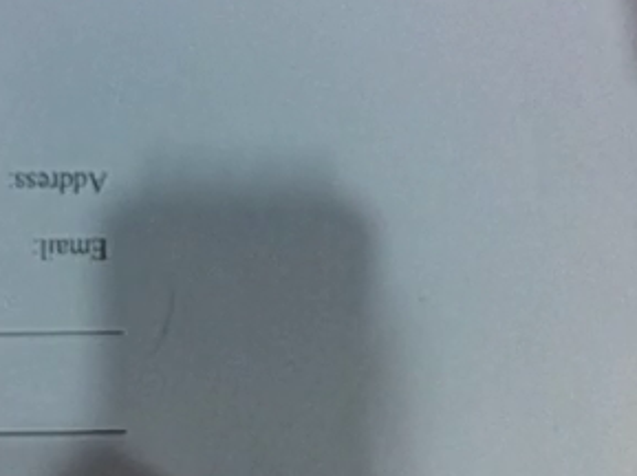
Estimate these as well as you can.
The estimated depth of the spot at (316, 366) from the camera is 10.4 cm.
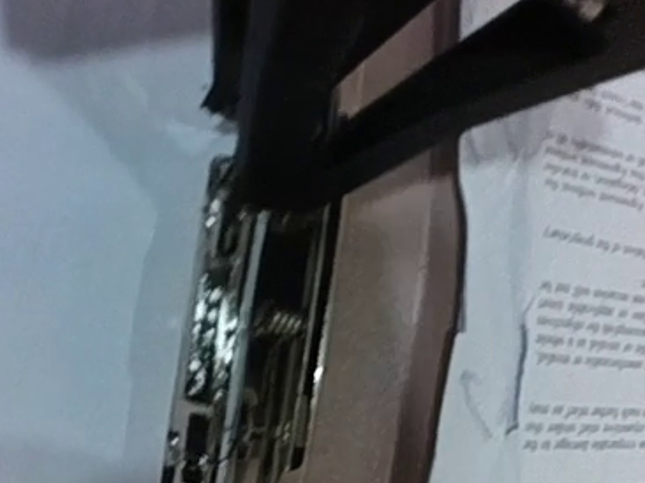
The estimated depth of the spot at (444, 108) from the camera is 8.9 cm.
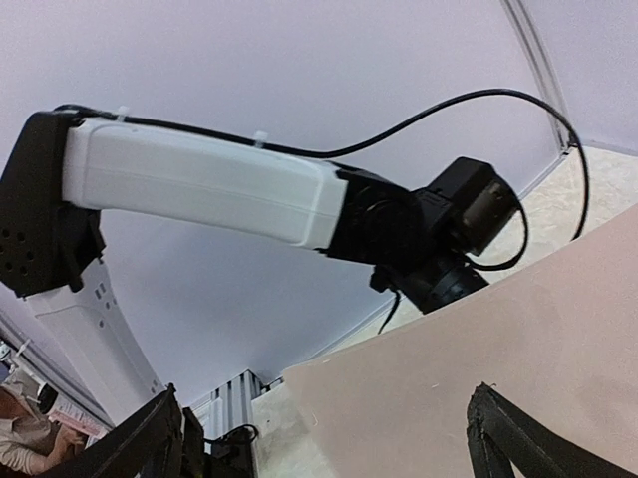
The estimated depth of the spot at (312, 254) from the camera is 49.4 cm.
